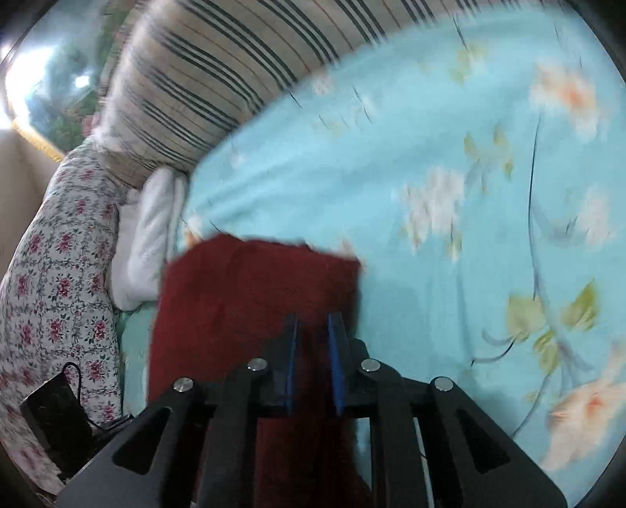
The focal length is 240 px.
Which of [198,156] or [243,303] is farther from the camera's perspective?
[198,156]

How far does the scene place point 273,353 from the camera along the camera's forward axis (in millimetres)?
91

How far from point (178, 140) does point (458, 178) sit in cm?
50.2

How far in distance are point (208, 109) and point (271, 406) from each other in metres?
0.460

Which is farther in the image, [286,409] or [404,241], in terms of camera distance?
[404,241]

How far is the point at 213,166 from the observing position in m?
0.421

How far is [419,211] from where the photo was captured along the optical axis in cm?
17.6

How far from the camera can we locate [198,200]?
42.1 centimetres

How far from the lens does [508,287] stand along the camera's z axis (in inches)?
4.34

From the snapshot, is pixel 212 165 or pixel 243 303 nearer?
pixel 243 303

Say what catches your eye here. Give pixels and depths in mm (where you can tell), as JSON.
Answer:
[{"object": "garment", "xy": [242, 288], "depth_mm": 192}, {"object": "cable", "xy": [80, 383]}, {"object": "flowered quilt", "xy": [59, 274]}]

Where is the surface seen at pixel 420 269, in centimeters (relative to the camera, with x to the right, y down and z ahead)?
(7.9, 0.8, 16.0)

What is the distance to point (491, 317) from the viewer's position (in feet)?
0.368

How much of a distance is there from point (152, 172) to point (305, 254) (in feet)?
1.910

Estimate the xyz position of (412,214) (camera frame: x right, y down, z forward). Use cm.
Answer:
(8.2, -3.5, 17.9)

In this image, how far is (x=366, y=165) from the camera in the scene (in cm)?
21.3

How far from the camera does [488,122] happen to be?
13.9cm
